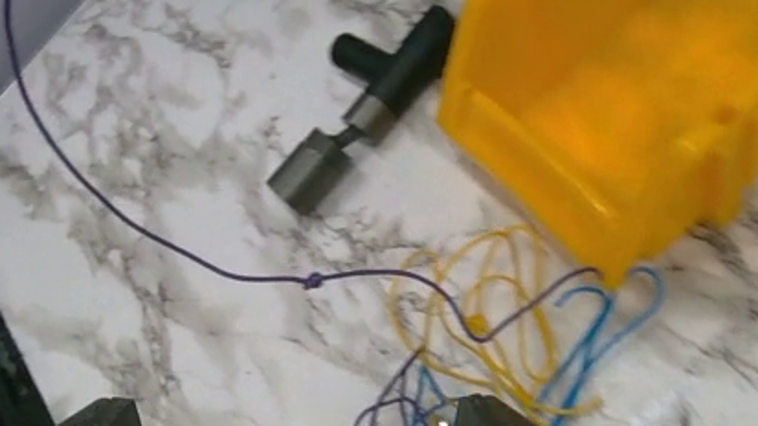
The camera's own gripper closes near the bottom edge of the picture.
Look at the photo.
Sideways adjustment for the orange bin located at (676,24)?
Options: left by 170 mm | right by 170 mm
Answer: right by 170 mm
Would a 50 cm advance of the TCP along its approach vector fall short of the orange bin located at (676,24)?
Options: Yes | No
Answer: No
